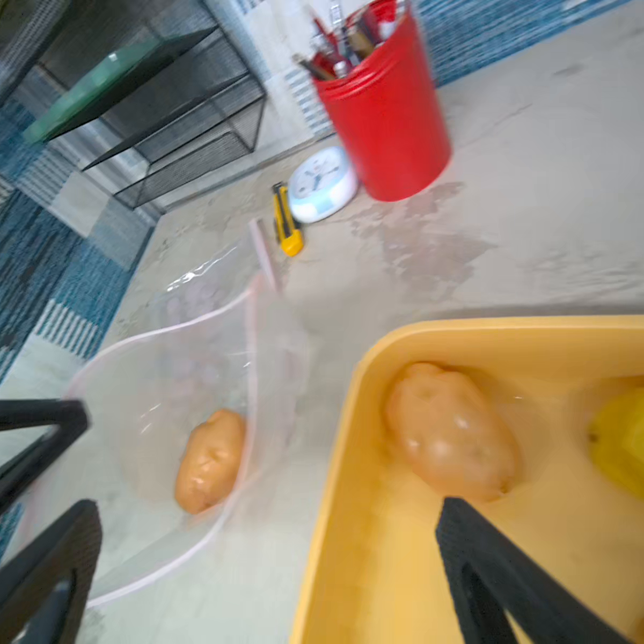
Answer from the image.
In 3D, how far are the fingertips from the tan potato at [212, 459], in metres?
around 0.25 meters
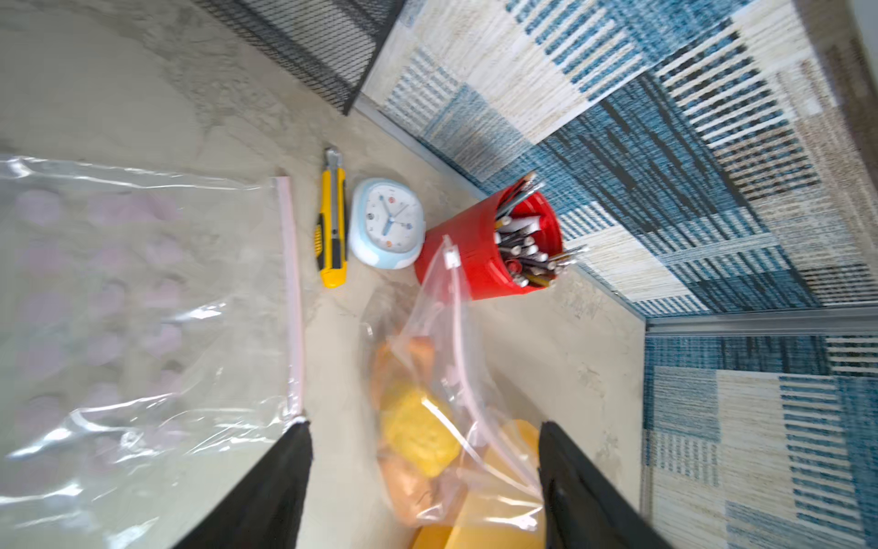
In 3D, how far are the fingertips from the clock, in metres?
around 0.29 meters
